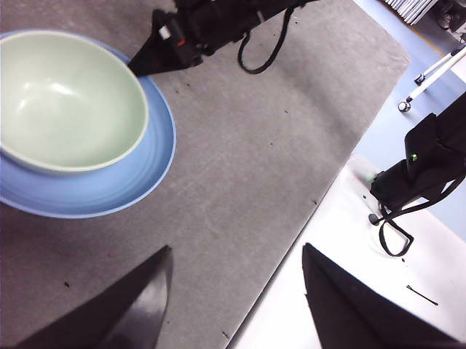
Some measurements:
you're the gripper. is the bowl at (75, 110) less than 20 inches from your fingertips? Reply YES or NO.
Answer: YES
Range to the blue plate at (103, 192) in inches?
Answer: around 12.6 inches
In this wrist-cam shot, is the blue plate at (103, 192) on the left or the right side of the fingers?
Answer: left
